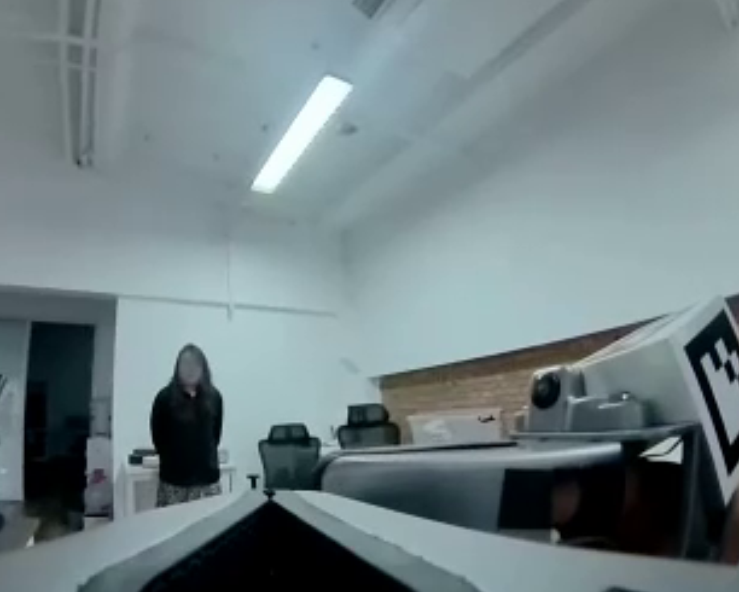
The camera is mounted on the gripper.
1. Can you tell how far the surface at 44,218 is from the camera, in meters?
2.368 meters
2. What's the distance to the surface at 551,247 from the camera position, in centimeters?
264.3 centimeters
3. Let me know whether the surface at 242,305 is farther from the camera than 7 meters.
no
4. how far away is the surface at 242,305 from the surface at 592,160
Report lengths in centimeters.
313.6 centimeters
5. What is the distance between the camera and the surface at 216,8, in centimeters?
186.4 centimeters
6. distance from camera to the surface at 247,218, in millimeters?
3701 millimeters
